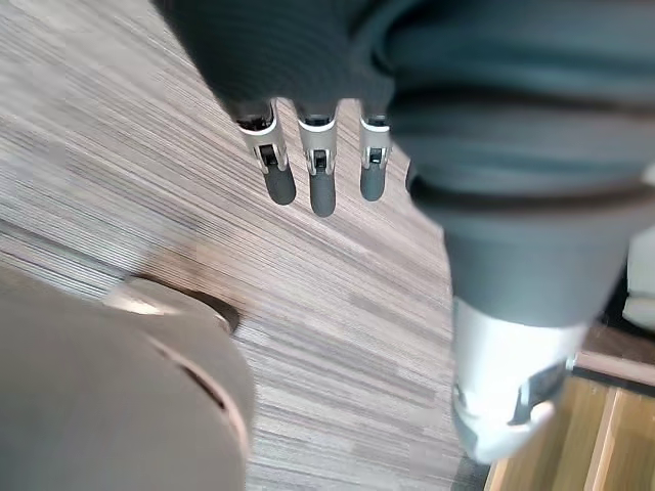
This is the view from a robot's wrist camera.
1. Is the surface at (449,444) nearer to the point the photo was taken from than the surface at (46,133)? Reply YES or NO.
NO.
2. Find which of the surface at (57,471) and the surface at (275,247) lies farther from the camera.
That's the surface at (275,247).
3. Kindly provide the distance between the surface at (57,471) and the surface at (595,102).
~17.7 cm
4. Find the distance between the surface at (397,446) and the camera.
It's about 71.3 cm away.
5. I'm checking: the surface at (277,426) further than 25 cm from the camera? Reply YES or NO.
YES.
